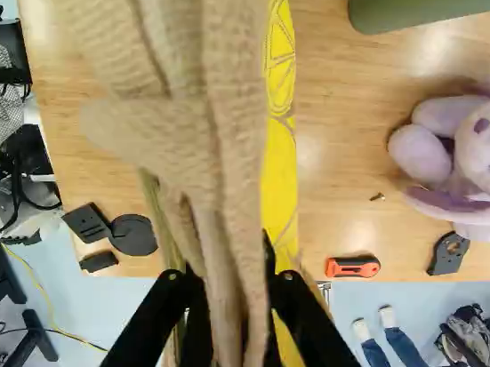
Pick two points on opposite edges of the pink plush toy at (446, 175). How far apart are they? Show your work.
Actual size ≈ 16.4 cm
Endpoints: (446, 98), (446, 219)
Size in the image = 219 − 98 = 121 px
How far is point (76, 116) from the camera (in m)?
0.294
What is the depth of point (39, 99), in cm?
28.3
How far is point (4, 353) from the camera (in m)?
1.570
